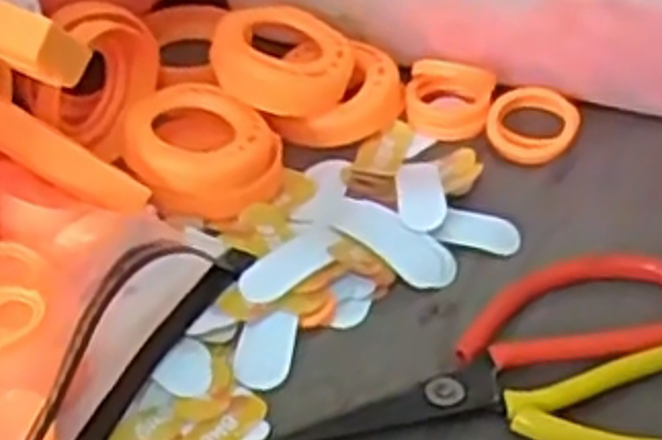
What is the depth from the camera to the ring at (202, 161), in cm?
45.9
